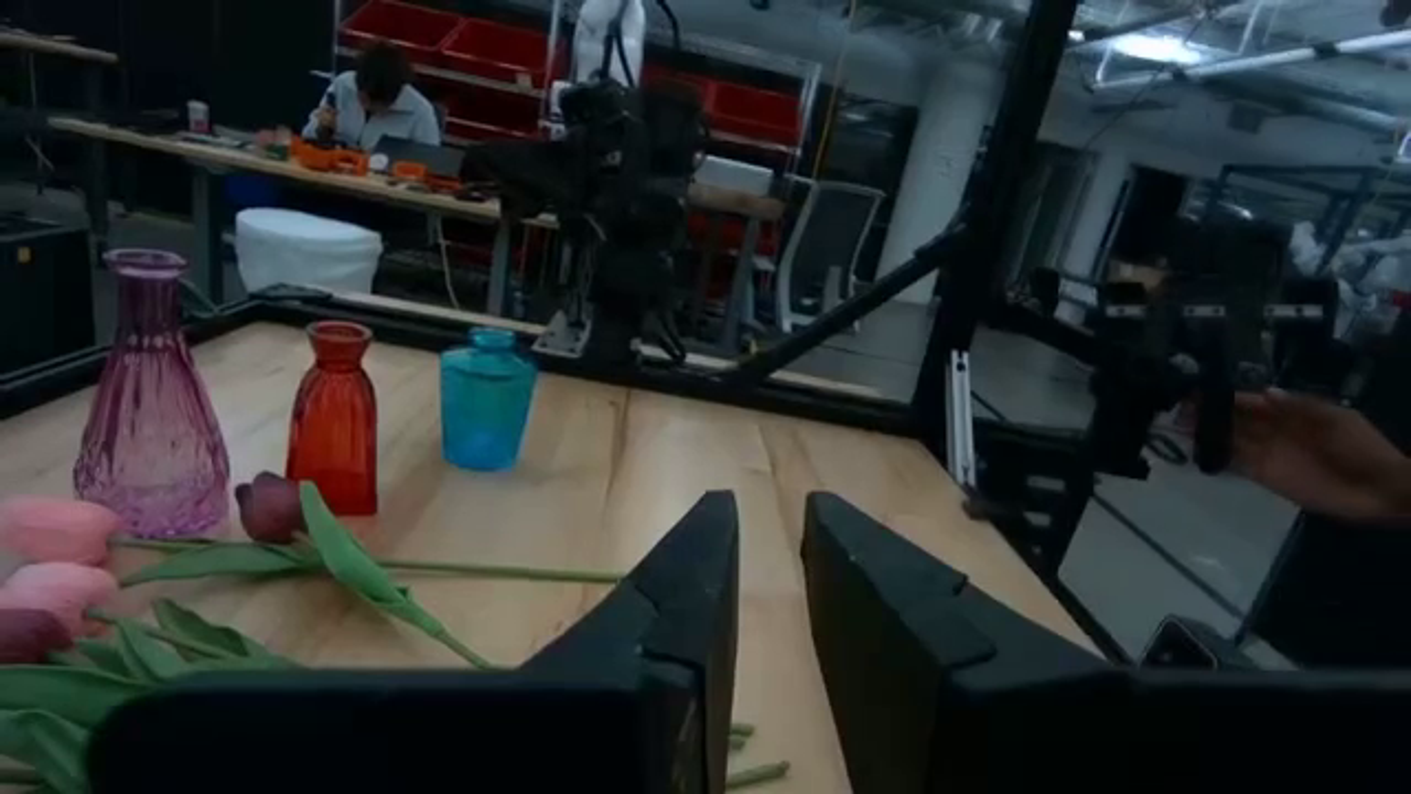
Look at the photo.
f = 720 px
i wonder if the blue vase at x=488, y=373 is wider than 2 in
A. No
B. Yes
B
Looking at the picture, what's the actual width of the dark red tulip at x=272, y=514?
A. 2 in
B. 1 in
B
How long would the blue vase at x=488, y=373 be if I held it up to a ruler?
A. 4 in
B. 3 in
A
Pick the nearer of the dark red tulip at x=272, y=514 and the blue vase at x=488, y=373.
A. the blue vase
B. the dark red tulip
B
